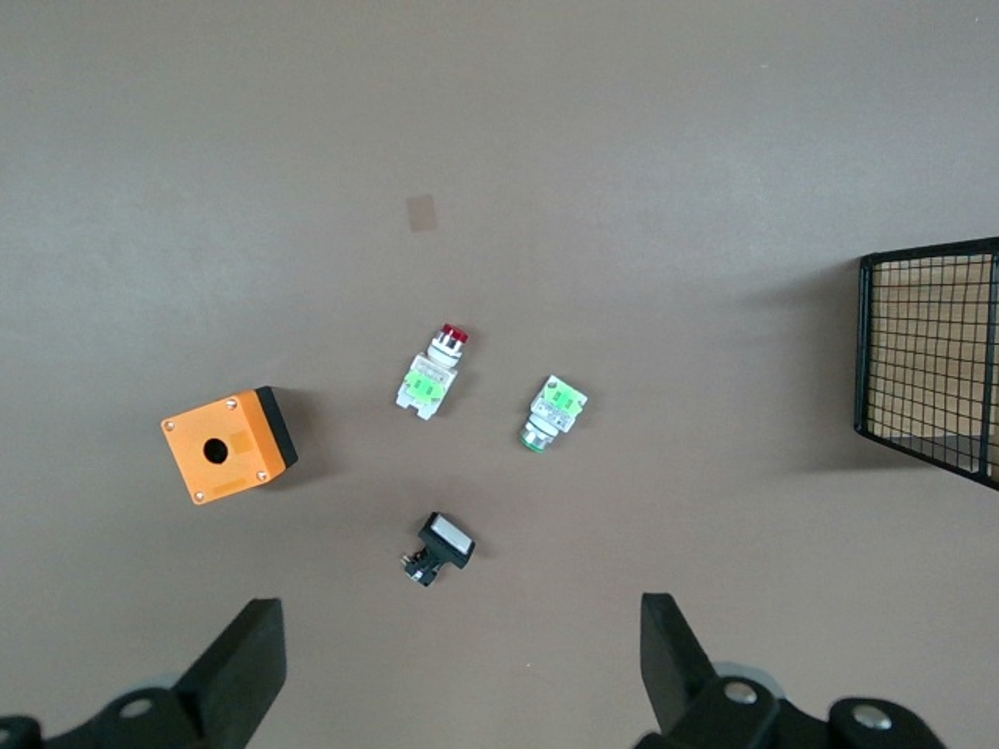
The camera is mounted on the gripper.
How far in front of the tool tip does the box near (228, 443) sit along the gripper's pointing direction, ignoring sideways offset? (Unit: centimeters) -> 33.4 centimeters
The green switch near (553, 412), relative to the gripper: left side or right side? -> right
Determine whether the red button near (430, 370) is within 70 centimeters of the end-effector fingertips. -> yep
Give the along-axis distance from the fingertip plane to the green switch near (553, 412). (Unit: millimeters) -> 359 millimeters
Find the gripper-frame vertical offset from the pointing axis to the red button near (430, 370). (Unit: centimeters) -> up: 4.0 centimeters
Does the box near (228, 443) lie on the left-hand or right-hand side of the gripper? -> left
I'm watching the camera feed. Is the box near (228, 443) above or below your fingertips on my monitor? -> above
